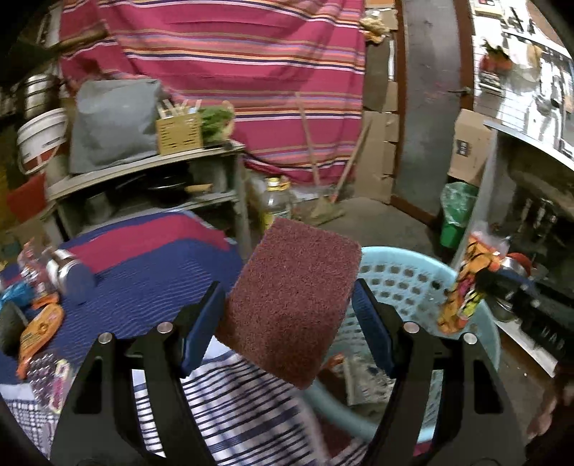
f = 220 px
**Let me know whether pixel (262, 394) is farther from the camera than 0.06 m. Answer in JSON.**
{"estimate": true}

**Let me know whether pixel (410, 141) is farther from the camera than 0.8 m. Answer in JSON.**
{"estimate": true}

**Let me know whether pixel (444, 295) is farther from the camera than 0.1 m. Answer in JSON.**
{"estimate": true}

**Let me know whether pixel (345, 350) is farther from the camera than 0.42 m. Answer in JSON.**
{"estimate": false}

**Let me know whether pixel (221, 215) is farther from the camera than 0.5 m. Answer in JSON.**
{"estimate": true}

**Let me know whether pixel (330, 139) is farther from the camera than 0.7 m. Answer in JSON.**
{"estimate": true}

